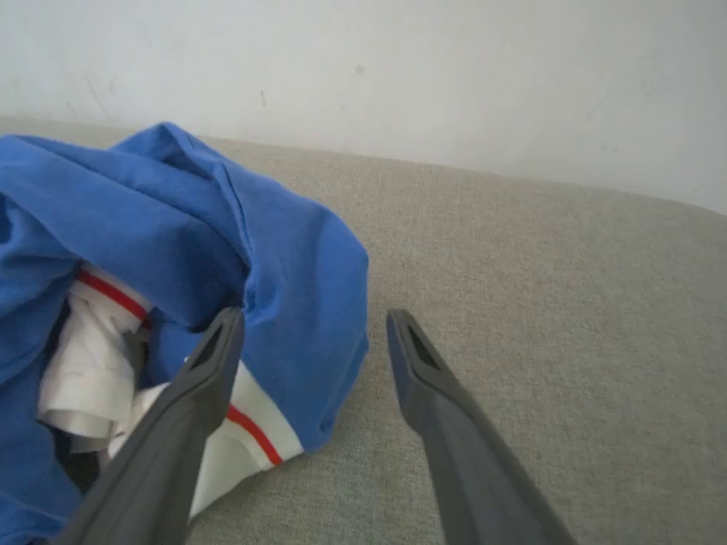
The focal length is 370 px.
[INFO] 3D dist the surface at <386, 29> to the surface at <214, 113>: 25 cm
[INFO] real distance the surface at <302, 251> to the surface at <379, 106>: 38 cm
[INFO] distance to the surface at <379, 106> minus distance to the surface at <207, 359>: 39 cm
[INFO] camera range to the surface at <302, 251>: 15 cm
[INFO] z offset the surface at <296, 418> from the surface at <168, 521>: 9 cm
